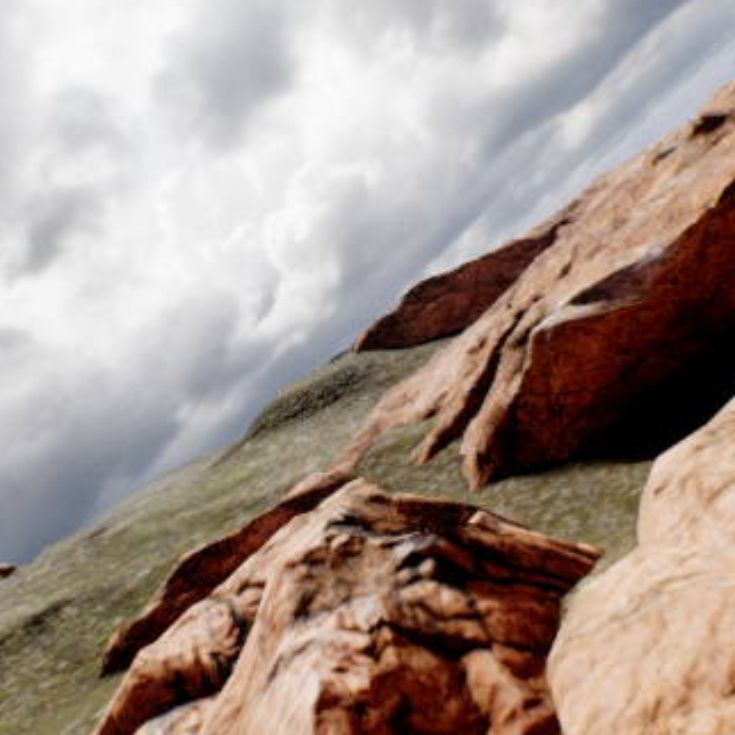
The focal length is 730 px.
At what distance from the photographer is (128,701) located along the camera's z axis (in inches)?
1065

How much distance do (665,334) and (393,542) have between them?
1941cm

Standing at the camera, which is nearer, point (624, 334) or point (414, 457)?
point (624, 334)

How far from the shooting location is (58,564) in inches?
2480

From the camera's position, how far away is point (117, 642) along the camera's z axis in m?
38.1

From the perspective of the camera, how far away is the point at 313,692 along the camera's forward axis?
1631 centimetres

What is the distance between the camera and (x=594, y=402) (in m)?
34.7

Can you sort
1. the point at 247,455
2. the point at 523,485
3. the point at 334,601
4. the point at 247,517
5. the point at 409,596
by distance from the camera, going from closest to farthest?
the point at 409,596, the point at 334,601, the point at 523,485, the point at 247,517, the point at 247,455

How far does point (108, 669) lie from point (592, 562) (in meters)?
26.5

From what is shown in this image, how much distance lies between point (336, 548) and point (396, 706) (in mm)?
6510

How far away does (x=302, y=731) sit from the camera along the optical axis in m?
15.8

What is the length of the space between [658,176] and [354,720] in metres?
55.4

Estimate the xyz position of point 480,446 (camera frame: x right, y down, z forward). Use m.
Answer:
(5.22, 3.91, 36.79)

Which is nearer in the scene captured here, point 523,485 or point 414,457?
point 523,485

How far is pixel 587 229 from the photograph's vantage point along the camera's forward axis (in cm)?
6438

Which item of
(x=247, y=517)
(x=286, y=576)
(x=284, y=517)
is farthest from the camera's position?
(x=247, y=517)

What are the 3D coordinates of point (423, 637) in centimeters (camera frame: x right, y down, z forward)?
(126, 682, 1879)

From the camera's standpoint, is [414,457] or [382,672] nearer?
[382,672]

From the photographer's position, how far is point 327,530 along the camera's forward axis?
78.3 feet

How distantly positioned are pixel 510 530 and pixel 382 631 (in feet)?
23.8

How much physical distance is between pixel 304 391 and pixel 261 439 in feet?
22.5

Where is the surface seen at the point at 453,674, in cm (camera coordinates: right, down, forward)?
(190, 738, 1803)

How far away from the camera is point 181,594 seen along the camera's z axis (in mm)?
39652
